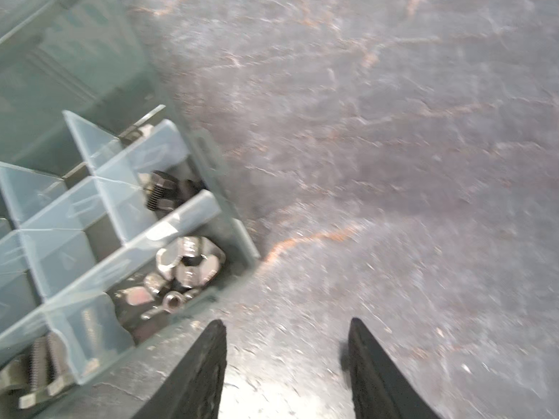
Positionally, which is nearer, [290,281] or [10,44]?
[290,281]

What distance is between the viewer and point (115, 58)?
0.27 metres

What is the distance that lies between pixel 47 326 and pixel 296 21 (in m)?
0.36

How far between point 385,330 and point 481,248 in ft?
0.34

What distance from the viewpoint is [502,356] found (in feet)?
0.62

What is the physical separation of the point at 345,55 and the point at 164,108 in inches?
7.63

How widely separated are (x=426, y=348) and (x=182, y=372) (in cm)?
20.5

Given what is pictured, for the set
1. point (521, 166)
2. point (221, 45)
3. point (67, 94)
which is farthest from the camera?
point (67, 94)

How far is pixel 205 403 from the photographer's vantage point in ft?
0.26

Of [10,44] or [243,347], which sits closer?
[243,347]

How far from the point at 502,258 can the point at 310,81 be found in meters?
0.23

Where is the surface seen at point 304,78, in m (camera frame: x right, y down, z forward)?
(0.026, -0.125, 0.239)

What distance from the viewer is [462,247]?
20.2 cm

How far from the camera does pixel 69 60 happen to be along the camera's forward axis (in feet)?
0.93

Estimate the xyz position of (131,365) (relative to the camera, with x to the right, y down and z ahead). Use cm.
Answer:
(-13.6, 13.4, 23.3)

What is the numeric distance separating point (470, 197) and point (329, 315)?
15.5 cm

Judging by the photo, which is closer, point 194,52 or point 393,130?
point 393,130

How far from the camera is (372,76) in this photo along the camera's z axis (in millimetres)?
229

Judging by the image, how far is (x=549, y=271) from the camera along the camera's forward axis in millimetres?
190

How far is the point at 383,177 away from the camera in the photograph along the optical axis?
0.22 metres

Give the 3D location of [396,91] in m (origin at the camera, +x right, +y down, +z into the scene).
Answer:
(0.113, -0.106, 0.224)

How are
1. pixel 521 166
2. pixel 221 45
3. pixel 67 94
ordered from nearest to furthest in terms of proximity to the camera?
pixel 521 166
pixel 221 45
pixel 67 94

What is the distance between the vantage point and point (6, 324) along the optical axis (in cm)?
22.4
